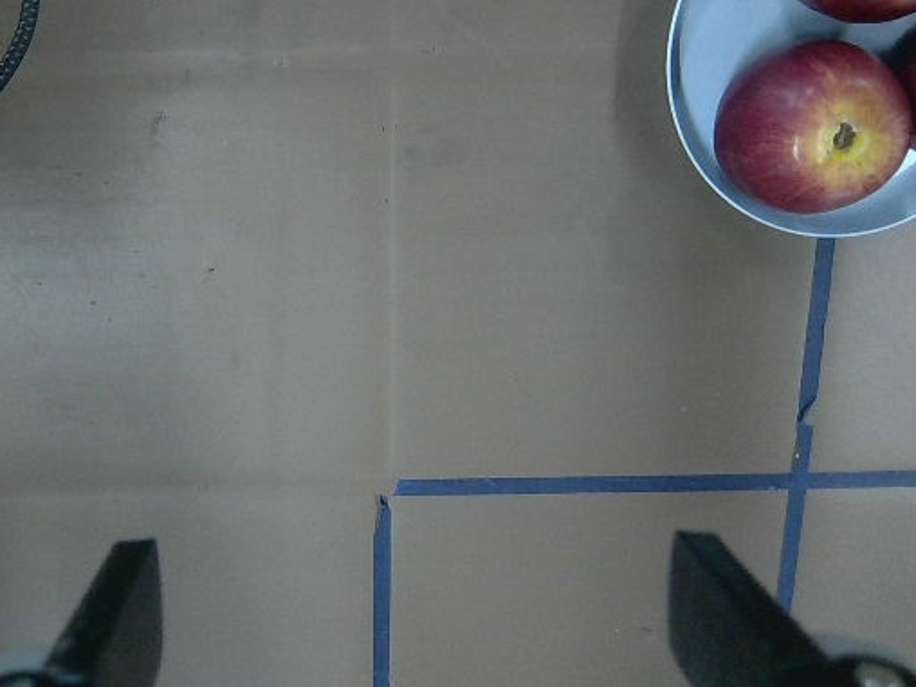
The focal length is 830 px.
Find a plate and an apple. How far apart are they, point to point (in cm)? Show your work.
Plate: pixel (734, 15), depth ≈ 41.4 cm
Apple: pixel (815, 119), depth ≈ 35.9 cm
Gap in the image plane ≈ 6.1 cm
Depth gap = 41.4 − 35.9 = 5.5 cm
Straight-line distance = √(gap in the image plane² + depth gap²) = √(6.1² + 5.5²) = 8.2 cm
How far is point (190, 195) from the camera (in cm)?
43.6
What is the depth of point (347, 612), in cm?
48.9
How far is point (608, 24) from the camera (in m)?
0.419
